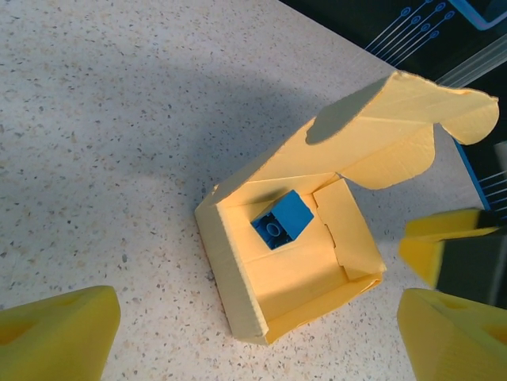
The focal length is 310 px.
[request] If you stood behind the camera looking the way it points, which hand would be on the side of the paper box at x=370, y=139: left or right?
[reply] right
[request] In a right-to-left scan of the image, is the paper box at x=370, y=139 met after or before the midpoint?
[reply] before
